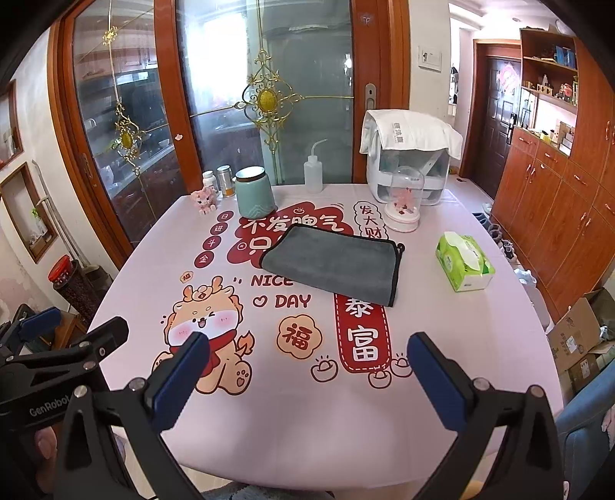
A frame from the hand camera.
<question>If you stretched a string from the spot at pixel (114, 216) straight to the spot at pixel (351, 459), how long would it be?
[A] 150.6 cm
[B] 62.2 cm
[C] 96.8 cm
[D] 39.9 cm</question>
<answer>A</answer>
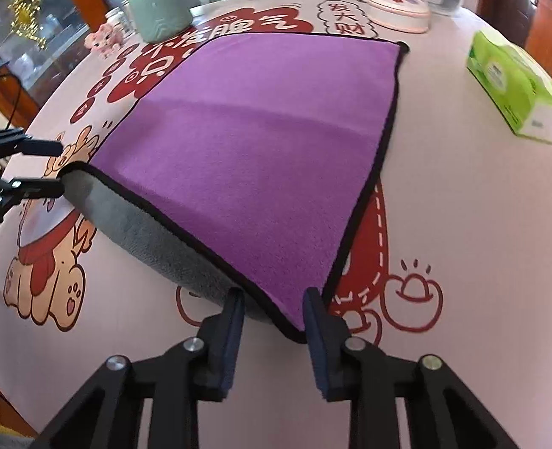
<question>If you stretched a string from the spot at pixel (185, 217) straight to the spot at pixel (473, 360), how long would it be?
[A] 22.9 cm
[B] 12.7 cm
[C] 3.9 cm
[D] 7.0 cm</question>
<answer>A</answer>
